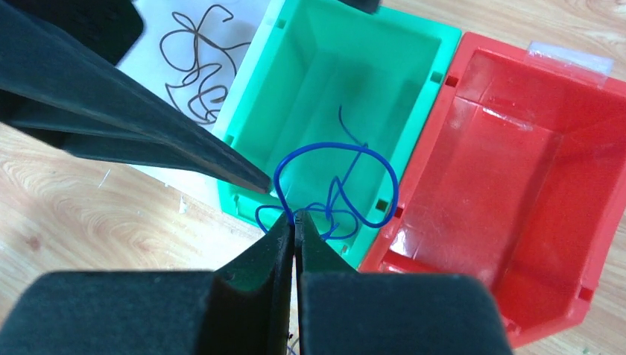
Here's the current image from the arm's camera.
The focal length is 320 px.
Report the depth value at the spot at pixel (569, 136). Measure in metres. 0.248 meters
Next, the distance between the red bin at (519, 185) and the green bin at (291, 88). Measure in metres. 0.205 meters
please estimate depth for the red bin at (519, 185)
Measure in metres. 0.261 meters
depth of the spot at pixel (48, 68)
Measure in metres. 0.069 meters
Tell me the distance from the viewpoint to the green bin at (291, 88). Measure in metres. 0.276 meters
Along the viewing direction, how far away is the spot at pixel (450, 28), in metres? 0.204 meters
